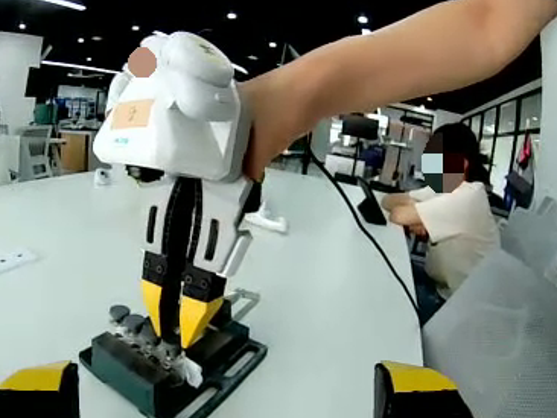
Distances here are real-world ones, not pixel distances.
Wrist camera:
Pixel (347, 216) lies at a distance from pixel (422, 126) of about five hundred sixty-three centimetres.
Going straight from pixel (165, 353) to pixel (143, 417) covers six centimetres.
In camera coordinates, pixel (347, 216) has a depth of one hundred six centimetres.
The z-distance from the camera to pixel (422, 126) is five hundred seventy-four centimetres.
